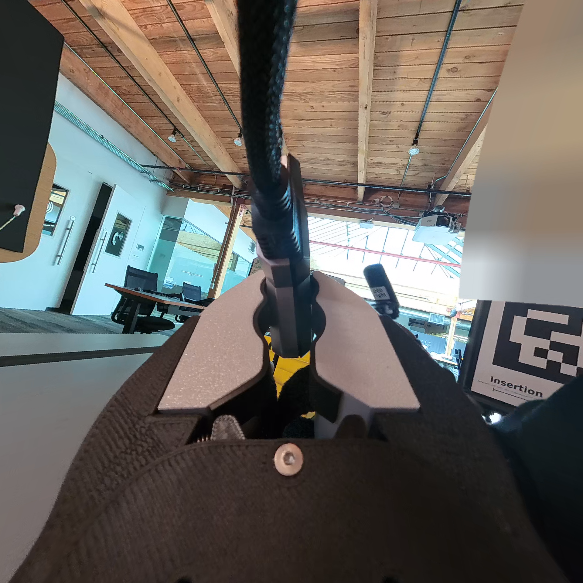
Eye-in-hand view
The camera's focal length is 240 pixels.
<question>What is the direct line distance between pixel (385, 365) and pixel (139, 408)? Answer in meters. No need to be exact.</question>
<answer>0.07 m</answer>
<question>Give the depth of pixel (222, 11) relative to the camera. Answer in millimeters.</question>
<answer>2080 mm</answer>
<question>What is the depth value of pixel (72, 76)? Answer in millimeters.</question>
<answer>3253 mm</answer>
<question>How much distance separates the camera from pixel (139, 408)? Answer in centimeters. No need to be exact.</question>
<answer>6 cm</answer>
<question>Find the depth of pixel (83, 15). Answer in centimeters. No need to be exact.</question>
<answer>264 cm</answer>
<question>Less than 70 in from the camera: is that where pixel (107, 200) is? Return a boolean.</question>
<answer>false</answer>
